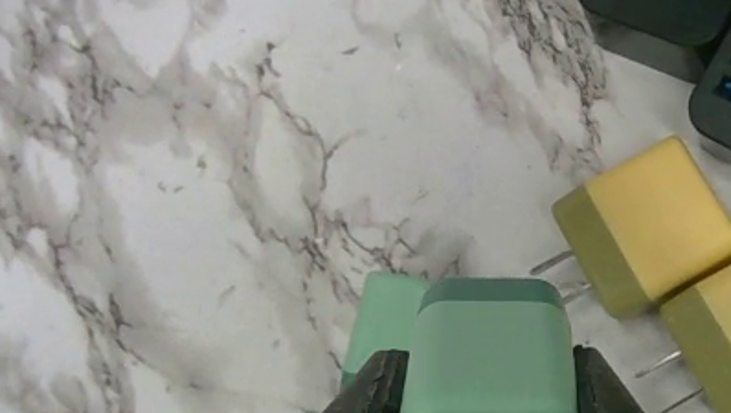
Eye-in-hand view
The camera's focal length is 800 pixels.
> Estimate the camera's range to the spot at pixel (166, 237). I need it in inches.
13.3 inches.
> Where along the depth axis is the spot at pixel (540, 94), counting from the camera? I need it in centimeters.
27.4 centimeters.
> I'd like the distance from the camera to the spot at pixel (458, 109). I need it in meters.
0.287 meters.
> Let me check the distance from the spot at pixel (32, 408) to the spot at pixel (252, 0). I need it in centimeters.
18.9 centimeters.
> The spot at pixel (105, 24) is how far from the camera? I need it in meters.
0.372 meters.
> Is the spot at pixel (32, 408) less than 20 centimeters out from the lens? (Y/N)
N.
